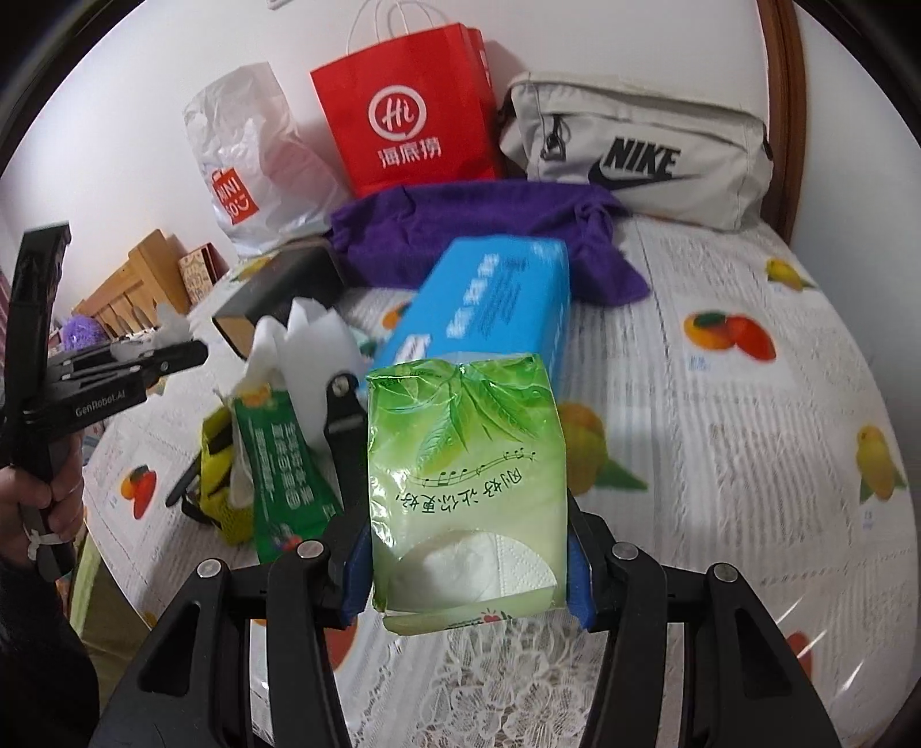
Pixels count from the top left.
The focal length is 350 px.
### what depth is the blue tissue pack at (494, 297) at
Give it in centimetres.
The depth of the blue tissue pack at (494, 297) is 19.1 cm.

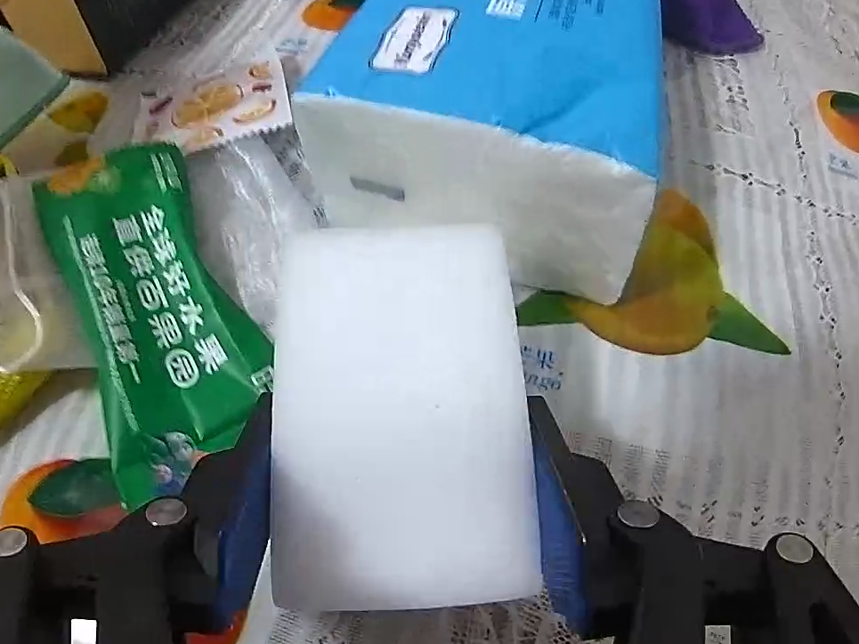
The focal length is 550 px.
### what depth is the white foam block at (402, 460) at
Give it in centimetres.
The depth of the white foam block at (402, 460) is 9.9 cm.

